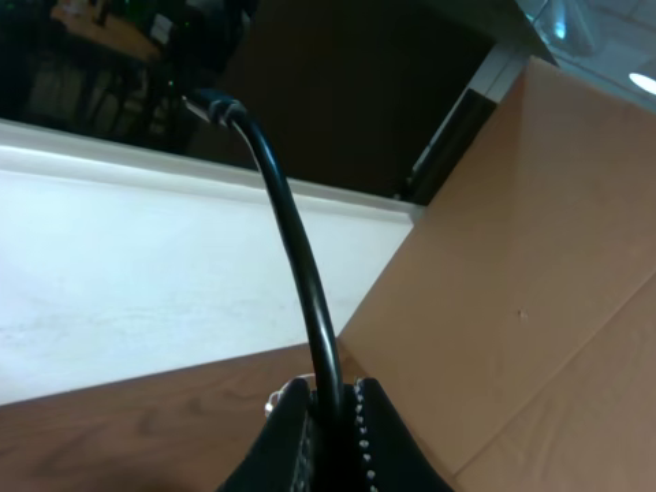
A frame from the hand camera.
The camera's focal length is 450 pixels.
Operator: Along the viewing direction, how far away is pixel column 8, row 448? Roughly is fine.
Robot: Somewhere near 22 in.
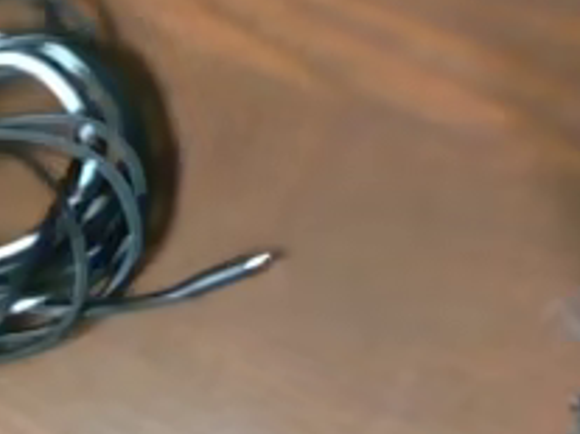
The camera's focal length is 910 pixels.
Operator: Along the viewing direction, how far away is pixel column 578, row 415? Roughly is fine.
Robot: Somewhere near 11 in.
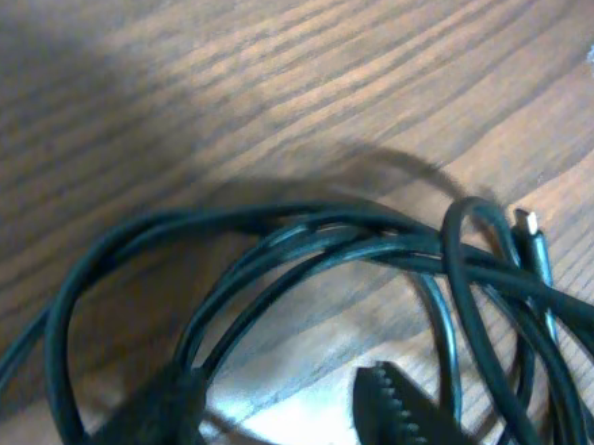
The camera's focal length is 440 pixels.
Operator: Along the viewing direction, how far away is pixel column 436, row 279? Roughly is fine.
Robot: Somewhere near 6 in.
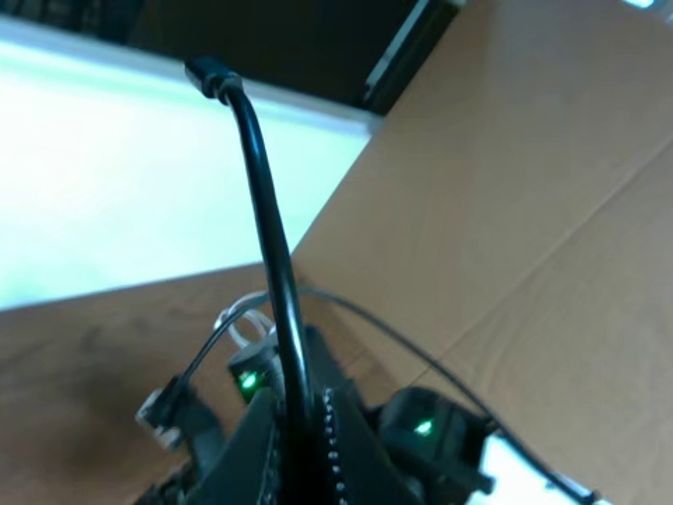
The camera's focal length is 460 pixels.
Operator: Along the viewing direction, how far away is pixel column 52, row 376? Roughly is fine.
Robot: Somewhere near 22 in.
